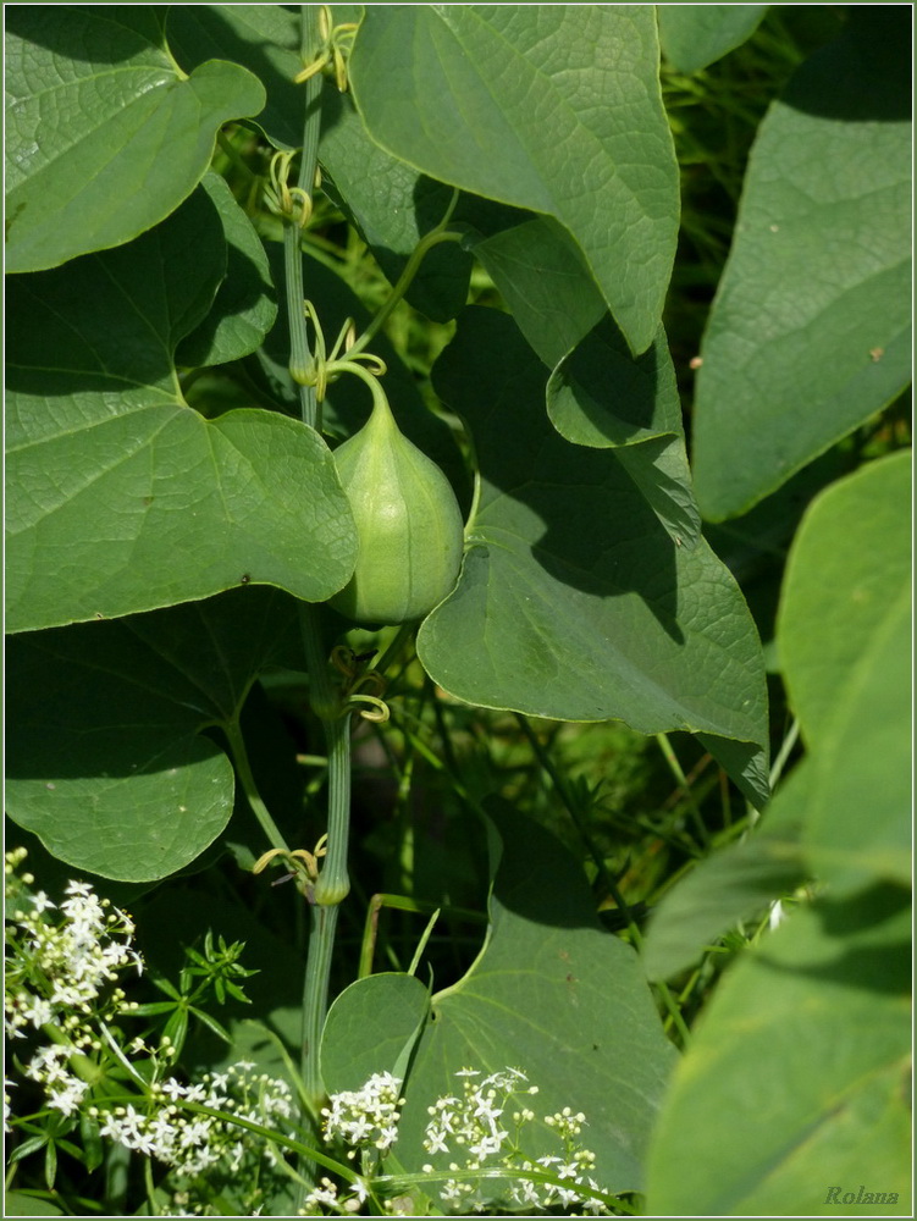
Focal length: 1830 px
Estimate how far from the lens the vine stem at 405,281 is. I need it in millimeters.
Around 371 millimeters.
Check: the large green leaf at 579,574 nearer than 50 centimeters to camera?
Yes.
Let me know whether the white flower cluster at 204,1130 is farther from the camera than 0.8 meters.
No.
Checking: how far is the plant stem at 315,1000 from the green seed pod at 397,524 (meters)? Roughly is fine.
Around 0.11 meters.
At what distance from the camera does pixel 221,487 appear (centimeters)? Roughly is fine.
Around 36 centimeters.
